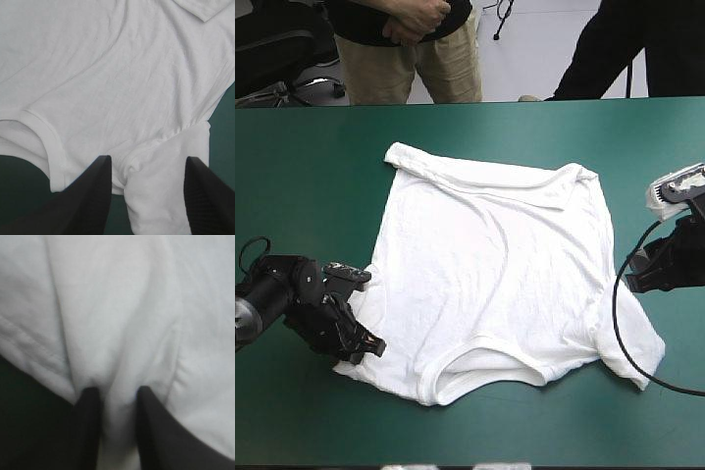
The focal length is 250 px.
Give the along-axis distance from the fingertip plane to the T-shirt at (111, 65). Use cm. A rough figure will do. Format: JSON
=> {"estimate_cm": 28}
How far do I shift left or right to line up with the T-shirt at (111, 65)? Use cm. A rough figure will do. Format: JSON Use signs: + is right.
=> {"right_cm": -6}
